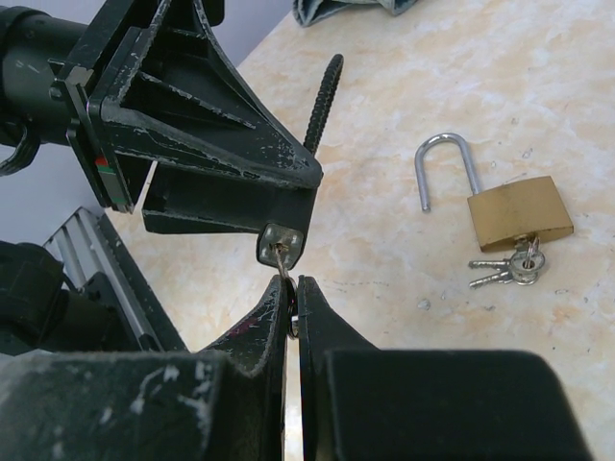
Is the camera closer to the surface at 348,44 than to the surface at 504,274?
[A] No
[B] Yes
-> [A] No
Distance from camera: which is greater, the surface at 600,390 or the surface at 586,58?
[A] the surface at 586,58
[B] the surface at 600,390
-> [A] the surface at 586,58
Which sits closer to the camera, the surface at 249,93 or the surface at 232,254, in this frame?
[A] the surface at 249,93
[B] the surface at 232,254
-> [A] the surface at 249,93
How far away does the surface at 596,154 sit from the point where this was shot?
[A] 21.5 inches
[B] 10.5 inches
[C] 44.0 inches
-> [B] 10.5 inches
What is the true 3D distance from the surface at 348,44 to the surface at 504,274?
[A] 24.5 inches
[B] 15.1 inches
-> [B] 15.1 inches
